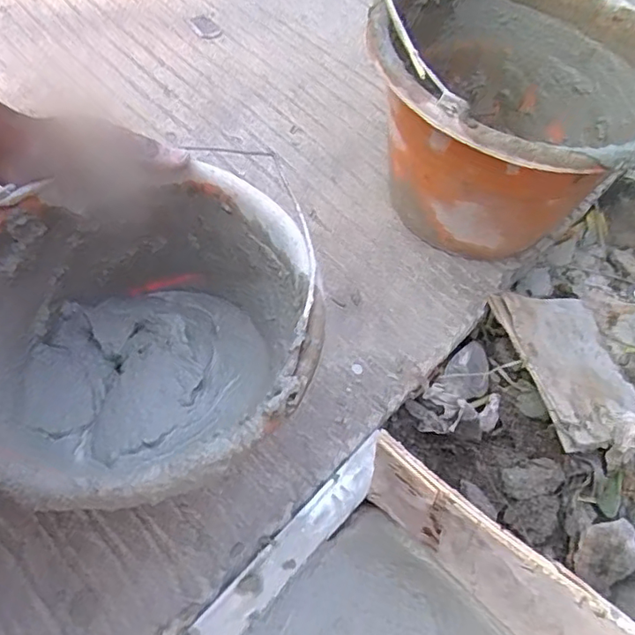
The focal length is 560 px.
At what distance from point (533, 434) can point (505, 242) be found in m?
0.19

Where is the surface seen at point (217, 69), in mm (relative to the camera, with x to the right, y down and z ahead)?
(-129, -321, 716)

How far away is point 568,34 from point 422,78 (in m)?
0.26

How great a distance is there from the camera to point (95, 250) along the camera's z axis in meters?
0.45

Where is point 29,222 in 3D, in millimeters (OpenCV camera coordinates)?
(-200, -66, 395)

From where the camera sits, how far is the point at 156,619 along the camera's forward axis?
0.41 metres

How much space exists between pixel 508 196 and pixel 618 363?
265 mm

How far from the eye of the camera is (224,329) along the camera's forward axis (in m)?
0.48

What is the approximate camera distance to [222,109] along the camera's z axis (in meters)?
0.68

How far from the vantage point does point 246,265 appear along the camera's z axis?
17.54 inches

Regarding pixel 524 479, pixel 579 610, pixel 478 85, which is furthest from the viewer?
pixel 478 85

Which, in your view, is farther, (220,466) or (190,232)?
(190,232)

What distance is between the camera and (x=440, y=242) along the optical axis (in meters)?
0.59

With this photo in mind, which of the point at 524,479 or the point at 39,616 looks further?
the point at 524,479

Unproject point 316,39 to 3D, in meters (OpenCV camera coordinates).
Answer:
(-0.002, -0.391, 0.773)

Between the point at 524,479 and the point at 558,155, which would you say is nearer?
the point at 558,155

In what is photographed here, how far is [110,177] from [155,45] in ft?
1.38

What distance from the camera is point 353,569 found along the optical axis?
1.398ft

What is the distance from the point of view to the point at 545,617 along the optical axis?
1.110 feet

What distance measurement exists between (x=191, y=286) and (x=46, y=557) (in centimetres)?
23.3

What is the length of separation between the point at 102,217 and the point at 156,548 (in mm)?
250

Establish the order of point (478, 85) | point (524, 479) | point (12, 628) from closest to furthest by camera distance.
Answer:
point (12, 628)
point (524, 479)
point (478, 85)

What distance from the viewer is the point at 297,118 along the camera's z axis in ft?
2.26
